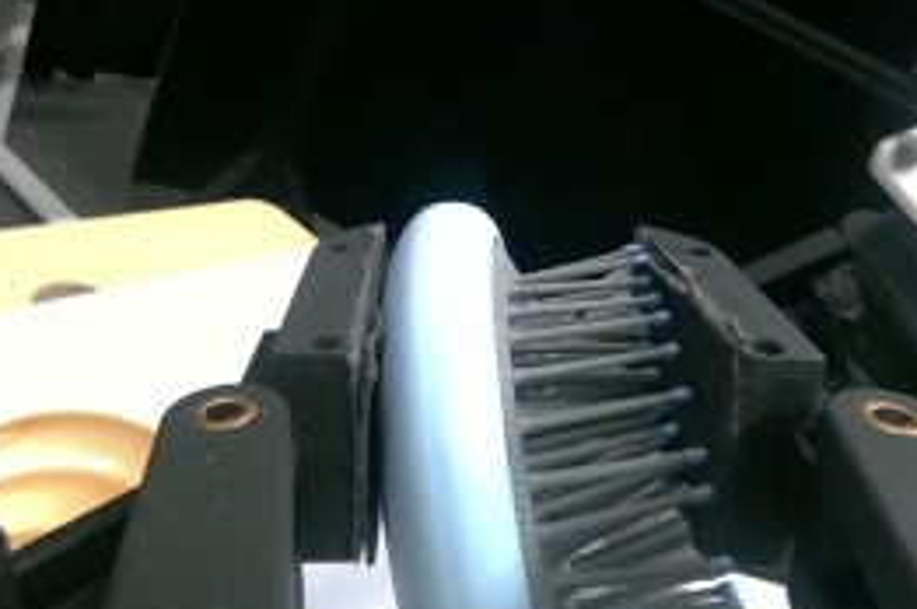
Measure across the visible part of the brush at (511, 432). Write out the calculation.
Physical size ≈ 3.3 cm
Edge pixels: (382, 439), (675, 425)
Apparent size = sqrt((675 - 382)^2 + (439 - 425)^2) = 293 px
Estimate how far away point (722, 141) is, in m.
1.200
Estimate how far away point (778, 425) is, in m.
0.076
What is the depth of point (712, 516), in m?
0.079
